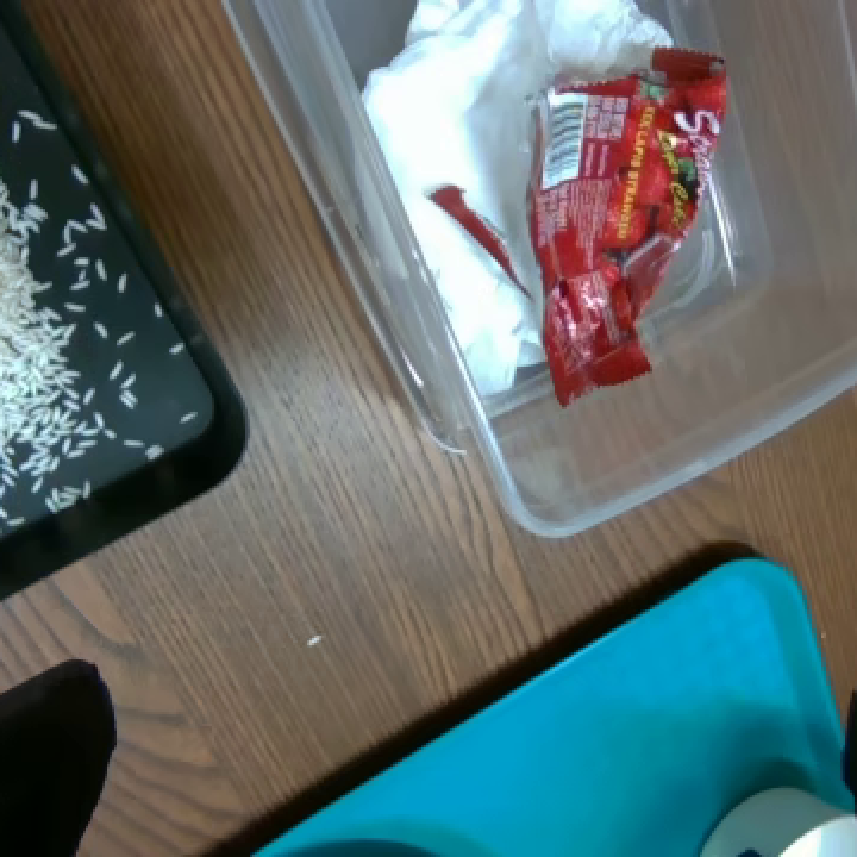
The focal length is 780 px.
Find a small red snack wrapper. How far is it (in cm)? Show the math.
Location: (629, 129)
Edges: (606, 383), (633, 75)
Size in pixels = √((633 − 606)² + (383 − 75)²) = 309 px
True size ≈ 11.2 cm
Distance = focal length × true size / size in pixels = 780 × 11.2 / 309 = 28.3 cm
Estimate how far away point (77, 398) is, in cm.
28.3
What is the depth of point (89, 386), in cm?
28.4
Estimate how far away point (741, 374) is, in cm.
32.3
